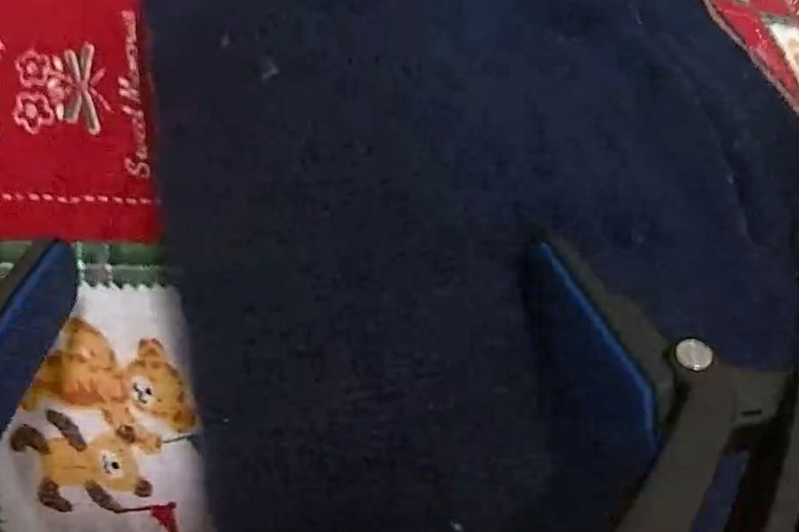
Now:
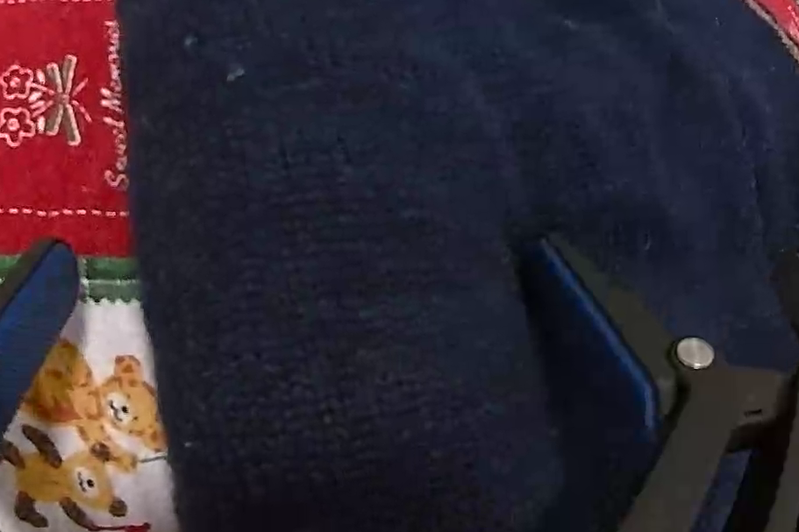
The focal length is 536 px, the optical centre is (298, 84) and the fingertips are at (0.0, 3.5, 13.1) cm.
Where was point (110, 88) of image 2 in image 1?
[127, 78]
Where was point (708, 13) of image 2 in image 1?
[684, 32]
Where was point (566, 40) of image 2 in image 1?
[557, 52]
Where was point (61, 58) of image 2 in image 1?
[79, 46]
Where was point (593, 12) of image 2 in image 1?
[581, 27]
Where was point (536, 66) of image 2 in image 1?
[531, 75]
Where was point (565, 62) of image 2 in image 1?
[557, 73]
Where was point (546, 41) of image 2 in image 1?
[540, 53]
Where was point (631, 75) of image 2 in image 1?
[618, 88]
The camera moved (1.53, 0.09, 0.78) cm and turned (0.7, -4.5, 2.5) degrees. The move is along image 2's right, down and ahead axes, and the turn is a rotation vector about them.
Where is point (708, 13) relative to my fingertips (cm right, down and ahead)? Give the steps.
Same point in image 1: (684, 32)
Lens distortion: too large to triangulate
Depth by eye ≈ 17.6 cm
Right of the camera ≈ 17.3 cm
Down from the camera ≈ -3.0 cm
From the fingertips = (right, down, depth) − fingertips = (17.3, -3.0, 17.6) − (0.0, 3.5, 13.1) = (17.3, -6.5, 4.5) cm
Would closing now pinch that exact spot? no
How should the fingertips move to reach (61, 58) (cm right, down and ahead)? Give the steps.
Same point in image 1: (79, 46)
Lens distortion: large, but it mostly cancels out here
With the camera's turn undone = (79, 46) rotated by (-0.7, 4.5, -2.5) degrees = (126, 62)
Parallax in x = 126 − 61 = 65 px
Pixels from centre = 126 − 298 = -172 px
Depth = (focal length × move right − pixels from centre × move ahead) ÷ parallax = (536 × 1.53 − (-172) × 0.78) ÷ 65 = (820.08 − (-134.16)) ÷ 65 = 954.24 ÷ 65 = 14.7 cm
Right of the camera ≈ -7.0 cm
Down from the camera ≈ -0.8 cm
From the fingertips = (right, down, depth) − fingertips = (-7.0, -0.8, 14.7) − (0.0, 3.5, 13.1) = (-7.0, -4.3, 1.6) cm
Would closing now pinch that exact spot? no
